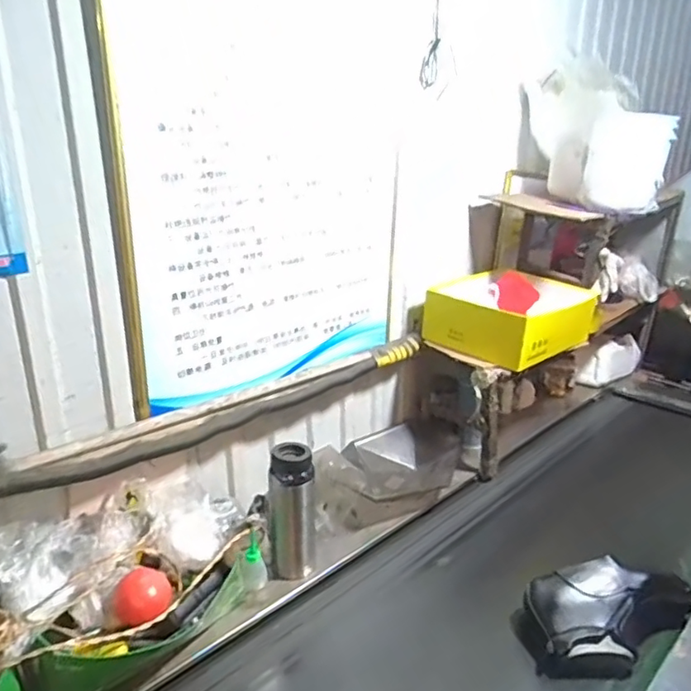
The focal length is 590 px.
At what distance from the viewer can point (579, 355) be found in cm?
158.2

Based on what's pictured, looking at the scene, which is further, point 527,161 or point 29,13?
point 527,161

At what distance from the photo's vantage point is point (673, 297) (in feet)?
5.132

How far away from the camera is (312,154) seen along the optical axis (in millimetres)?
1015

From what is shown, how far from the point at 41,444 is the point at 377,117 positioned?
80.8 cm

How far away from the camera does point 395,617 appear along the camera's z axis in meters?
0.981

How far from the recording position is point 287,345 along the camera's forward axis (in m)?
1.129

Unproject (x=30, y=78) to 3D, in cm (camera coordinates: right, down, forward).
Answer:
(-37.9, -32.0, 70.4)

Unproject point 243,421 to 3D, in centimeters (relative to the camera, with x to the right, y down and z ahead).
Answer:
(-18.7, 14.0, 107.5)

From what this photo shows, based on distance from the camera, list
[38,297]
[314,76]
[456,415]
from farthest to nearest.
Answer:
[456,415], [314,76], [38,297]

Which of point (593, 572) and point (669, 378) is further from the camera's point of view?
point (669, 378)

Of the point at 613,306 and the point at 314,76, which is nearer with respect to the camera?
the point at 314,76

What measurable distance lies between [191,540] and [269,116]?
677 mm

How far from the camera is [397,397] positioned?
1394 millimetres

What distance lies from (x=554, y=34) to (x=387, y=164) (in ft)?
2.050

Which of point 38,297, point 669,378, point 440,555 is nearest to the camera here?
point 38,297

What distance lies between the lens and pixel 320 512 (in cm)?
114.2

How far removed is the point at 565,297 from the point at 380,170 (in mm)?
523

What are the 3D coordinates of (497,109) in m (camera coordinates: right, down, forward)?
(0.347, -0.537, 1.332)

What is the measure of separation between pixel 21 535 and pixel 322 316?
2.063ft

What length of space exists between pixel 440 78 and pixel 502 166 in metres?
0.301

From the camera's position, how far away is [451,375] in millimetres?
1473

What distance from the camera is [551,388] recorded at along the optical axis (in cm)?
162.9
